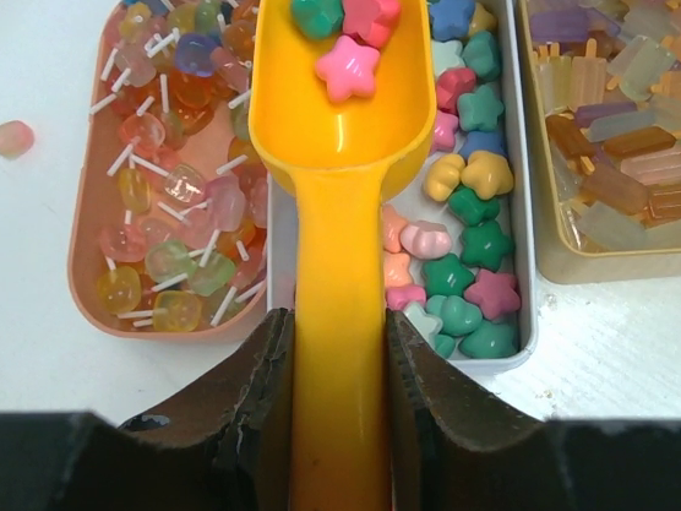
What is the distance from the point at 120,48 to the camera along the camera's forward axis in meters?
0.27

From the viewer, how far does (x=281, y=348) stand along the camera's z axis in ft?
0.37

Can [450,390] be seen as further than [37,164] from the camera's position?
No

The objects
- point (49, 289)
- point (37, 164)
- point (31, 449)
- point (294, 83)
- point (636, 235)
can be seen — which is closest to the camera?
point (31, 449)

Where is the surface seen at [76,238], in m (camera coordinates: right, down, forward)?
(-0.124, -0.008, 0.250)

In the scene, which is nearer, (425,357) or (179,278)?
(425,357)

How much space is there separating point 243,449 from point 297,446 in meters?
0.05

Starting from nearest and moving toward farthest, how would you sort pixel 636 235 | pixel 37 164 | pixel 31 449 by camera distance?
pixel 31 449 → pixel 636 235 → pixel 37 164

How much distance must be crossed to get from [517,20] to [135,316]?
222mm

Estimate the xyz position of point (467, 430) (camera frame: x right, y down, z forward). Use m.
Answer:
(0.017, 0.023, 0.069)

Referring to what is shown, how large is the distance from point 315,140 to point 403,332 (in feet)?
0.30

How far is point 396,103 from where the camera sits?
18.5 cm

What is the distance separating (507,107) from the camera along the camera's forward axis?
0.803ft

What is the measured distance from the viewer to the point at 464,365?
219mm

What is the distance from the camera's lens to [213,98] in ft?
0.93

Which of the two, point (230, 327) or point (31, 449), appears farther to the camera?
point (230, 327)

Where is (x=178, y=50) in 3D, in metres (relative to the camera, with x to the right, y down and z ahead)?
(-0.077, -0.098, 0.255)

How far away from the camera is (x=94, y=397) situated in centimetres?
27.3

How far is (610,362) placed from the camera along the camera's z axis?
22.8cm

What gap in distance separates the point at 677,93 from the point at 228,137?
21.8cm

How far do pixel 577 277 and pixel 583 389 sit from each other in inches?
1.92

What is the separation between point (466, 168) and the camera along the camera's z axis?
0.24 m

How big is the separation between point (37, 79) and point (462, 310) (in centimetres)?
29.9
